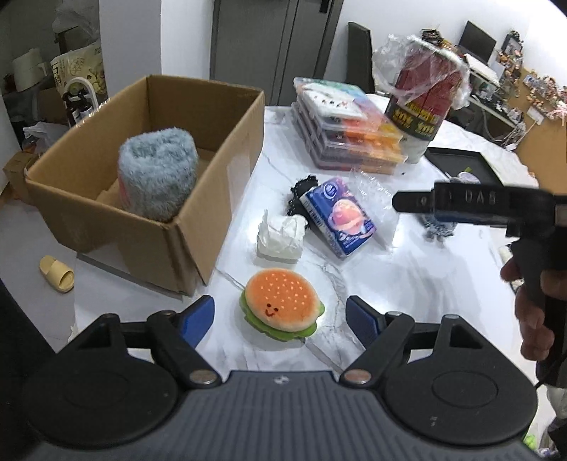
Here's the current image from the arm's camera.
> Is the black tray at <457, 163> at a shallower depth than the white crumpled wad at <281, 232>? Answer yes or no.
no
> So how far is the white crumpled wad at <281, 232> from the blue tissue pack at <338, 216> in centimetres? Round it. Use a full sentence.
The blue tissue pack at <338, 216> lies at a distance from the white crumpled wad at <281, 232> of about 6 cm.
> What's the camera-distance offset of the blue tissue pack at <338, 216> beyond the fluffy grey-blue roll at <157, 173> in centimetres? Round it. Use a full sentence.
The depth of the blue tissue pack at <338, 216> exceeds that of the fluffy grey-blue roll at <157, 173> by 5 cm.
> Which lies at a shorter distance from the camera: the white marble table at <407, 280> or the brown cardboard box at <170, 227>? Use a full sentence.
Between the white marble table at <407, 280> and the brown cardboard box at <170, 227>, the lens is nearest to the brown cardboard box.
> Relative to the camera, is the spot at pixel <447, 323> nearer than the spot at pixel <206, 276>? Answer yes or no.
yes
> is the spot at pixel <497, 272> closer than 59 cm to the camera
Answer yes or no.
yes
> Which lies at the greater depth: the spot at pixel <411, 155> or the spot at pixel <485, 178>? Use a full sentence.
Of the spot at pixel <411, 155> and the spot at pixel <485, 178>, the one sitting further away is the spot at pixel <485, 178>.
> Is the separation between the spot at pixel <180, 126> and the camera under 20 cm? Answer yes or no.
no
